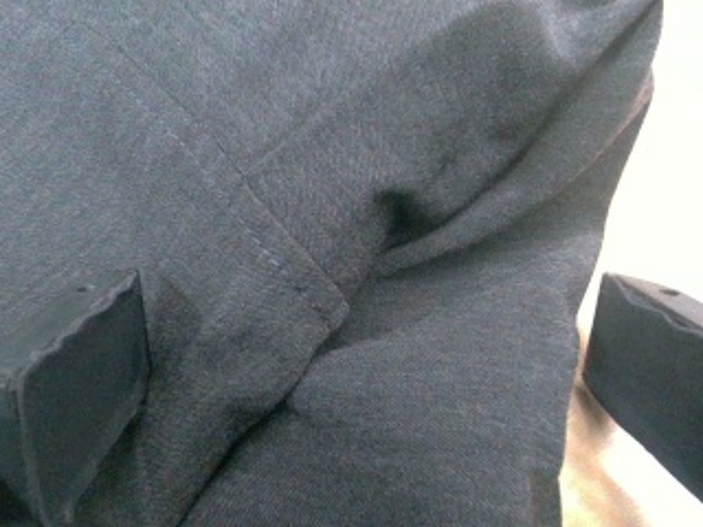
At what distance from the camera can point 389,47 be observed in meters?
0.102

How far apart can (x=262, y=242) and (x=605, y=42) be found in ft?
0.299

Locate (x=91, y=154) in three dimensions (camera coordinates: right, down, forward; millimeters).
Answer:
(-62, -26, 109)

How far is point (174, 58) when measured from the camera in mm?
110

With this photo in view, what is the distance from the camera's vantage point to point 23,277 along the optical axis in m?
0.098

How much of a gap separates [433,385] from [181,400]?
4.6 centimetres

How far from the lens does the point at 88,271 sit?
99 millimetres

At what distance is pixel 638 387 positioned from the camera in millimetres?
82

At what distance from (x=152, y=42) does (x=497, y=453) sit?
0.116 meters

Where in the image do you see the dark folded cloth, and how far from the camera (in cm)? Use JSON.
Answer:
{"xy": [299, 220], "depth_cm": 9.4}

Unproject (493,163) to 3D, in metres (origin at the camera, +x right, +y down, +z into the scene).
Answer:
(0.030, -0.022, 0.105)

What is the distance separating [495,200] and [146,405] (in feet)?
0.268

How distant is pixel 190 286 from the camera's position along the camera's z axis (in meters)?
0.094

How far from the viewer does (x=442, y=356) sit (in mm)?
89

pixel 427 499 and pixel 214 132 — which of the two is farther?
pixel 214 132

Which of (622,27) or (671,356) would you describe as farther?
(622,27)

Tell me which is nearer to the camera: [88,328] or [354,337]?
[88,328]

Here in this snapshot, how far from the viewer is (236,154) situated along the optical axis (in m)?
0.098
